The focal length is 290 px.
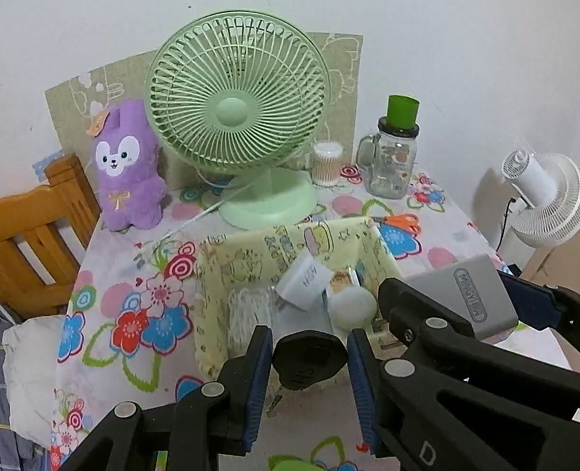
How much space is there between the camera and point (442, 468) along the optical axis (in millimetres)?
36

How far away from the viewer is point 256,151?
34.4cm

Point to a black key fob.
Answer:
[309,363]

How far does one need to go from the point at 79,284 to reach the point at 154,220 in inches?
7.08

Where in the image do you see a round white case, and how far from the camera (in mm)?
[351, 307], 303 mm

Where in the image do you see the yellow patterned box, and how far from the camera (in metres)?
(256, 255), 0.336 metres

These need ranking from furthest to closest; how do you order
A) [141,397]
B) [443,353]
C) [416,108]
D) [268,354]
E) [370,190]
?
[370,190]
[416,108]
[141,397]
[268,354]
[443,353]

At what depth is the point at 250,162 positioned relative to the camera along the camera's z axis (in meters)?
0.371

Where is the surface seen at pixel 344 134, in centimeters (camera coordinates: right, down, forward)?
(11.3, -21.6, 58.8)

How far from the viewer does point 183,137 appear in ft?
1.071

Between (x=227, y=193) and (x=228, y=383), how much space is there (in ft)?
1.541

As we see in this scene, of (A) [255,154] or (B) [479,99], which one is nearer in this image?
(A) [255,154]

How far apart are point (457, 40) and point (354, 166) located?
15.57 inches

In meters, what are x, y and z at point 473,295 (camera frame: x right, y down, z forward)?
(0.079, 0.025, 0.107)

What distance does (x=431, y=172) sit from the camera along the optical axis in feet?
2.325

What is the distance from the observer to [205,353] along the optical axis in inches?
8.59

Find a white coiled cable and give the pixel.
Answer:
(246, 312)

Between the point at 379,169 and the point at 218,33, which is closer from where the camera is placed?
the point at 218,33

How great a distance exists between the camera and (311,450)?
0.233 meters

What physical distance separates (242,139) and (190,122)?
65 mm

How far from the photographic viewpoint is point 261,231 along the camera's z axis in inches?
12.71
